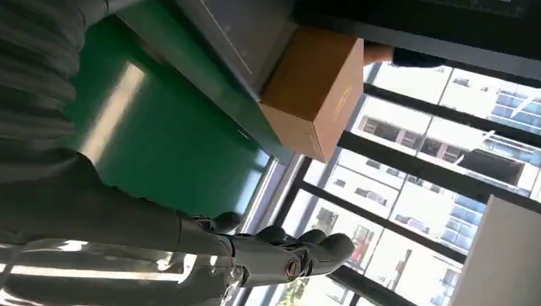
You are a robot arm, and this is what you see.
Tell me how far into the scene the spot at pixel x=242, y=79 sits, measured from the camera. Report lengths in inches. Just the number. 17.3
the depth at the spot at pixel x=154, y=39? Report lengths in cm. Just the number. 32.8
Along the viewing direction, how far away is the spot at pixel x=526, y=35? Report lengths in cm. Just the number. 35.8
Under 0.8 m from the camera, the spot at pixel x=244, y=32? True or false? True.
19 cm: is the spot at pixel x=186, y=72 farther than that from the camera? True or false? True.
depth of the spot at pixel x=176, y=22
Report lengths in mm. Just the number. 340
